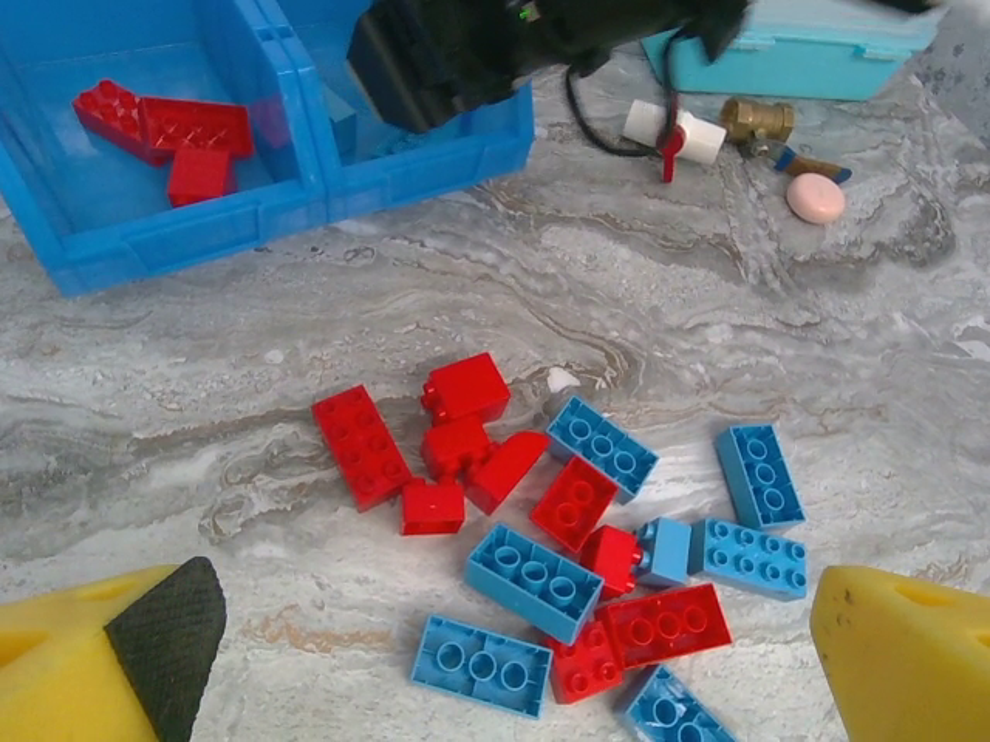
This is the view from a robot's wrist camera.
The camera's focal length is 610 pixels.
Loading items starting from the right side of the image, is the bright red rectangular plastic brick at pixel 661,626 loaded before or after the red lego at pixel 359,439? Before
If a tool sweeps the bright red rectangular plastic brick at pixel 661,626 leftward in the camera image, does the bright red rectangular plastic brick at pixel 661,626 get closer to the red lego at pixel 359,439? Yes
If the items were numbered upward starting from the bottom of the picture, which of the red lego at pixel 359,439 or the bright red rectangular plastic brick at pixel 661,626 gets the larger number? The red lego
